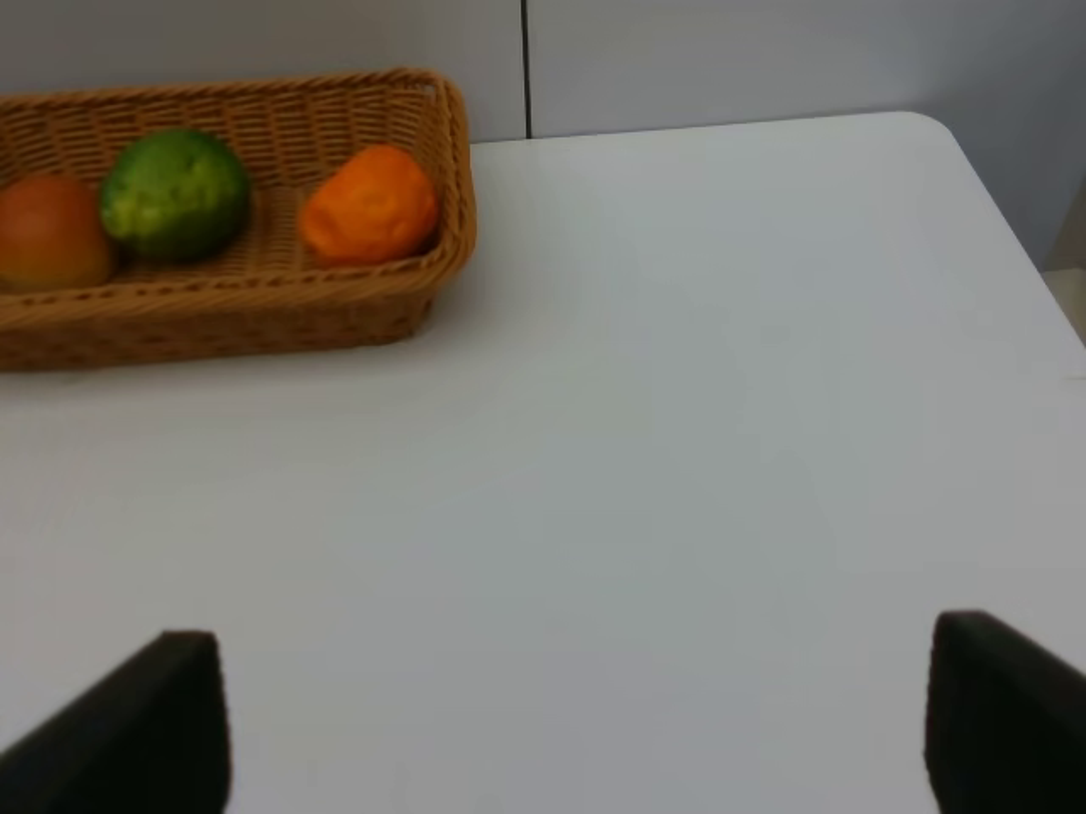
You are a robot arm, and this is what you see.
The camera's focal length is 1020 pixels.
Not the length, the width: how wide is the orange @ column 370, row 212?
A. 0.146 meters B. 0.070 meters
B

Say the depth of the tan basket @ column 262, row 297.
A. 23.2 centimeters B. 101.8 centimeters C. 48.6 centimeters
C

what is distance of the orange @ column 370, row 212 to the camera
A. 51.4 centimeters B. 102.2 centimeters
A

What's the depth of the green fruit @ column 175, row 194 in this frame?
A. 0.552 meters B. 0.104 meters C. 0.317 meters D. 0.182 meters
A

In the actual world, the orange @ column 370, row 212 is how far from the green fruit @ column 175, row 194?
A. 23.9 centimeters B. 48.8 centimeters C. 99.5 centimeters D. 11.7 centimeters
D

